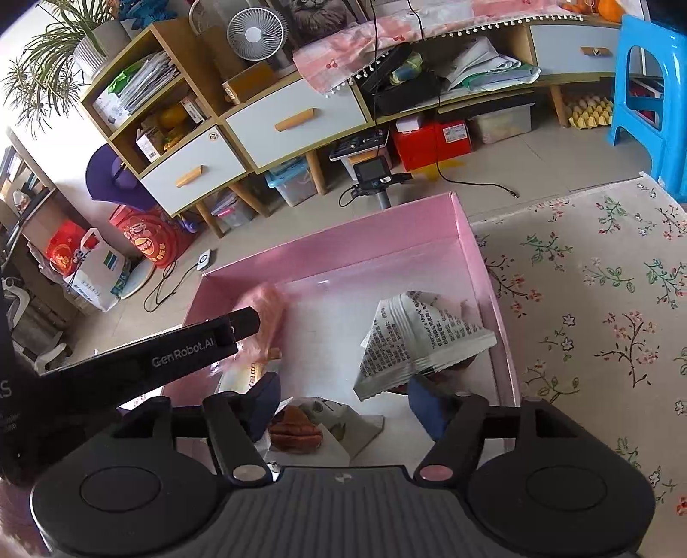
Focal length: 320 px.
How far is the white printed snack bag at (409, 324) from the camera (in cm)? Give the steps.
True size ≈ 4.4 cm
Edge pixels: (398, 294), (428, 372)
Apparent size = √((428 − 398)² + (372 − 294)²) = 84 px
Depth = focal length × true size / apparent size = 320 × 4.4 / 84 = 16.8 cm
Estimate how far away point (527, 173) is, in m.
0.709
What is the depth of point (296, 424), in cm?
14.2
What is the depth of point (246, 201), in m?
1.033
